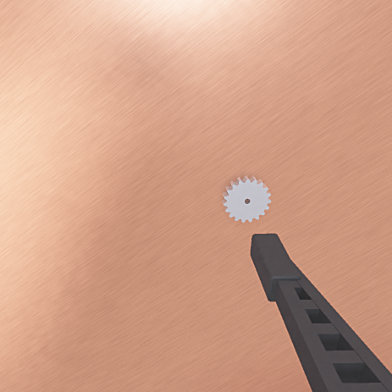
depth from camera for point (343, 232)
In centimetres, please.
46.8
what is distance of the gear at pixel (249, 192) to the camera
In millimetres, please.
429
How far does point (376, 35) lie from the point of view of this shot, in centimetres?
39.4
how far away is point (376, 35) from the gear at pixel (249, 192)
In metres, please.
0.172
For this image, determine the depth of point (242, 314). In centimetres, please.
49.7
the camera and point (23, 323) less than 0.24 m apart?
No.
